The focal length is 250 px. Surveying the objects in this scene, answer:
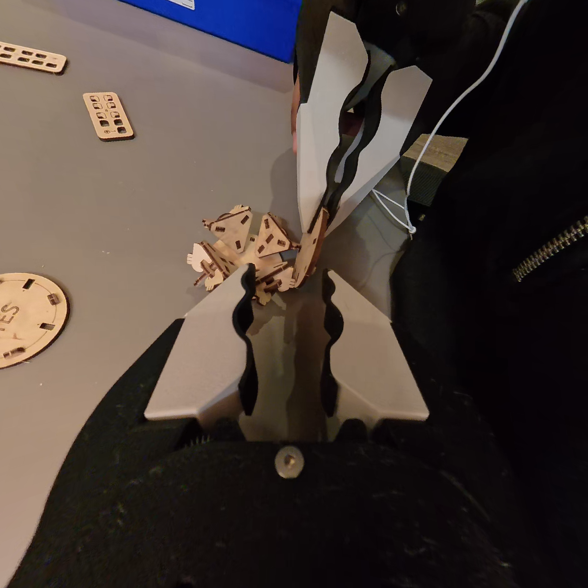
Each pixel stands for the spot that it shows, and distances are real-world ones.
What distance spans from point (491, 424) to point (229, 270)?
0.164 meters

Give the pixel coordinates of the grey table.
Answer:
[143,190]

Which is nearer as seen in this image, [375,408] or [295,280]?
[375,408]

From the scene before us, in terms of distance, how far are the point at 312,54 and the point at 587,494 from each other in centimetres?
21.8

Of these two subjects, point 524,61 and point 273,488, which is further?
point 524,61

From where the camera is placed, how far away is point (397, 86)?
5.16 inches

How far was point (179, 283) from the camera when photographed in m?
0.163

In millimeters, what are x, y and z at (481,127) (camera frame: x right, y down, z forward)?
(144, -128, 189)

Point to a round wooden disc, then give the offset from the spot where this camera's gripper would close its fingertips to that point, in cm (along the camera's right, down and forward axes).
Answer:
[28,318], offset (-14.2, 2.7, -2.1)

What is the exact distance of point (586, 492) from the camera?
0.092 metres

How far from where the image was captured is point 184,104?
0.759 ft

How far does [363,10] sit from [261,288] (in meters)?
0.148

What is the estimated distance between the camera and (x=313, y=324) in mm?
176

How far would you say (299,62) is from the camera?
0.398ft

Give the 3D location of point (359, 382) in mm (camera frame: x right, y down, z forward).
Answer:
(19, 25, 71)

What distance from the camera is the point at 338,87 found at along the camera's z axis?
0.410ft

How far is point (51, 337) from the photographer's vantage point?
13.1 cm

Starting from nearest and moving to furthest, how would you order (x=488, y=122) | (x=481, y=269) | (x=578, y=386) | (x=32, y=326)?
(x=578, y=386) < (x=32, y=326) < (x=481, y=269) < (x=488, y=122)

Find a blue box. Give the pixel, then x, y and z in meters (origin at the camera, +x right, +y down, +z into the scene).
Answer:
(238, 22), at (-0.062, -0.303, 0.275)

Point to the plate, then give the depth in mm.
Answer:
(310, 251), 139 mm
